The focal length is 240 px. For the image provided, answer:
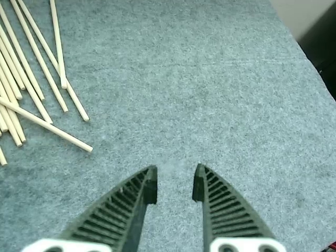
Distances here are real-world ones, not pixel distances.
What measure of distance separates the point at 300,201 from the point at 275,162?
57 millimetres

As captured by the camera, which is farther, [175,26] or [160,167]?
[175,26]

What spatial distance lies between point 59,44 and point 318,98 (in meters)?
0.418

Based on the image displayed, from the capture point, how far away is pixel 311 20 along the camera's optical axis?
0.948 meters

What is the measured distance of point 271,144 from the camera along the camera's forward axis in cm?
33.6

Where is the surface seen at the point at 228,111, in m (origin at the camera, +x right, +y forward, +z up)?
(0.081, 0.341, 0.021)

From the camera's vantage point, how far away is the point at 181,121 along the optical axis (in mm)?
310

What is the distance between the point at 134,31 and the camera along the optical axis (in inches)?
14.11

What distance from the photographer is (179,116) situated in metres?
0.313

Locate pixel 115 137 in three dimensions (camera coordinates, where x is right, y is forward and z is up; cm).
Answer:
(-6.6, 27.4, -1.3)

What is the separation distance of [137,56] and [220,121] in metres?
0.149

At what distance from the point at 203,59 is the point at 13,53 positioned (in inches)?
10.08

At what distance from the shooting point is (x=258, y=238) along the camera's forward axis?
81mm

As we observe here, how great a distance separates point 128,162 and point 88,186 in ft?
0.158

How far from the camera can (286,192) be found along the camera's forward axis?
307mm

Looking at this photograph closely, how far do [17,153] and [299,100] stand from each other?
406mm

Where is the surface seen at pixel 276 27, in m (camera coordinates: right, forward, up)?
(0.209, 0.475, 0.197)

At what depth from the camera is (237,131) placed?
33.0 centimetres

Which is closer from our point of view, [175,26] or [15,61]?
[15,61]

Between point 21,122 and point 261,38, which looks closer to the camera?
point 21,122

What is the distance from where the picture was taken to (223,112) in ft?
1.106
